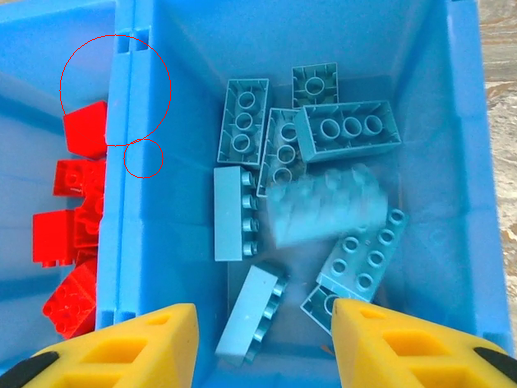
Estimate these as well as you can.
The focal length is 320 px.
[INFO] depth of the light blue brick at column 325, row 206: 8 in
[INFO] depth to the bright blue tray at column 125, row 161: 6 in
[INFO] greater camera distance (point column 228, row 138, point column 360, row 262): Point column 228, row 138
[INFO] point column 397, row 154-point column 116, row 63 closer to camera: Point column 116, row 63
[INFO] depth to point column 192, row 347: 3 in
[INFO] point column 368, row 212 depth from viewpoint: 7 in
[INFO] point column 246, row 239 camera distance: 9 in
